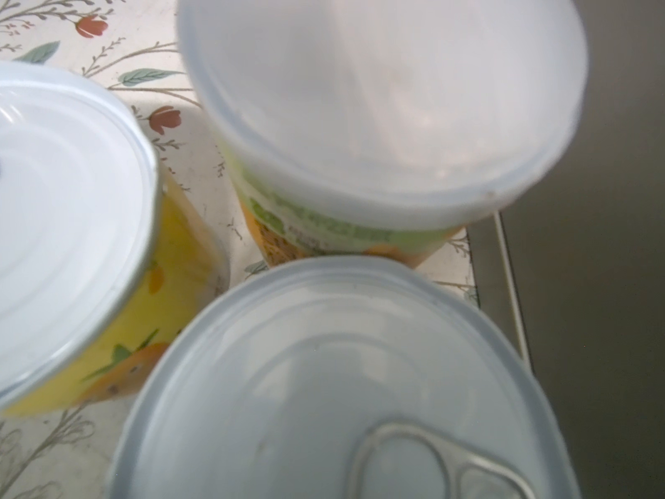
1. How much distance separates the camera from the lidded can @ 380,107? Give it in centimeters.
4.5 centimeters
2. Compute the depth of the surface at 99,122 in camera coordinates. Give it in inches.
2.6 inches
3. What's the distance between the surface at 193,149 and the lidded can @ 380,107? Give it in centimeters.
12.0 centimeters
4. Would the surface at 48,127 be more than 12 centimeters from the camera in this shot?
no
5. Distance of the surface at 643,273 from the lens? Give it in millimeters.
71 millimeters
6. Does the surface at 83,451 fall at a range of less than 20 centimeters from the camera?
yes
